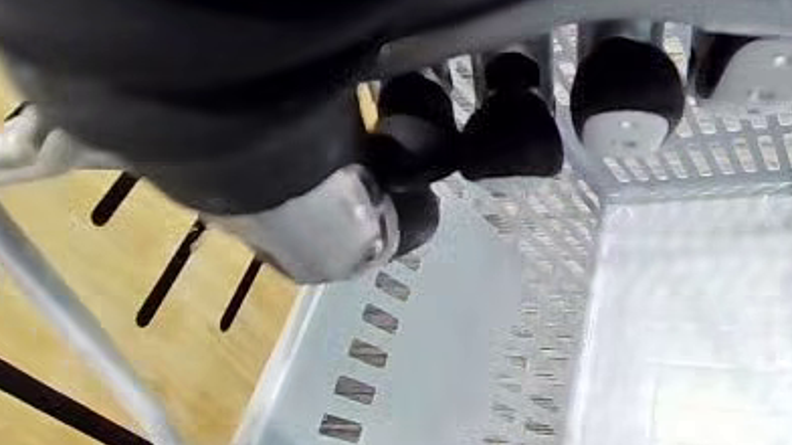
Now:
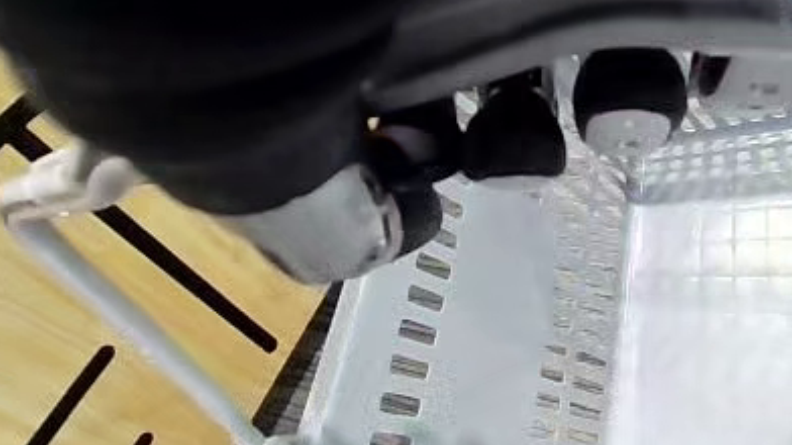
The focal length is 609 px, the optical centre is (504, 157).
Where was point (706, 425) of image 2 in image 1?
out of view
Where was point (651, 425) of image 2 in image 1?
out of view
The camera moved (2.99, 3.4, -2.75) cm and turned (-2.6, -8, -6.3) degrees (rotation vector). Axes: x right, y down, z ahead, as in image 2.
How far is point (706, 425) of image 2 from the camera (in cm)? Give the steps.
Match in image 1: out of view, so can't triangulate
Depth by eye ≈ 31.2 cm
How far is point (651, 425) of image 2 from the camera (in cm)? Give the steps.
Match in image 1: out of view, so can't triangulate
Depth by eye ≈ 32.5 cm
